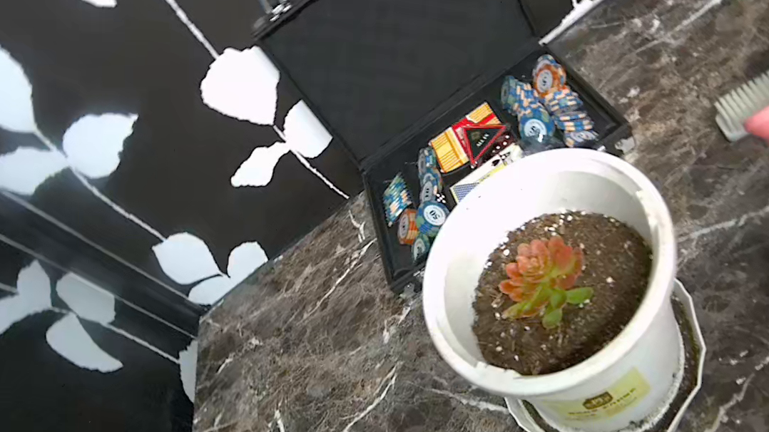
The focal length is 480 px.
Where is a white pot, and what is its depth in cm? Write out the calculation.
Position in the image: (617, 389)
Edges: (424, 303), (672, 285)
Size in pixels = √((672 − 424)² + (303 − 285)²) = 249 px
True size ≈ 15.5 cm
Depth = focal length × true size / size in pixels = 480 × 15.5 / 249 = 29.9 cm
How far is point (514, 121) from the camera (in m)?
0.584
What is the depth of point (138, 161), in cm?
59.5
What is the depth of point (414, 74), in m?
0.609
